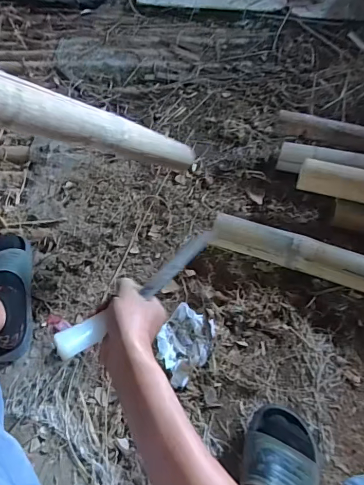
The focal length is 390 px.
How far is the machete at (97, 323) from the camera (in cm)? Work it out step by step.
Opposite edges: (55, 348), (213, 237)
Actual span ≈ 28.3 cm
Apparent span = √((213 − 55)² + (348 − 237)²) = 193 px
Depth = focal length × actual span / apparent span = 390 × 28.3 / 193 = 57.2 cm
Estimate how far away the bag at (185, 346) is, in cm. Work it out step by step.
Opposite edges: (214, 322), (170, 381)
Actual span ≈ 14.3 cm
Apparent span = √((214 − 170)² + (381 − 322)²) = 74 px
Depth = focal length × actual span / apparent span = 390 × 14.3 / 74 = 75.4 cm
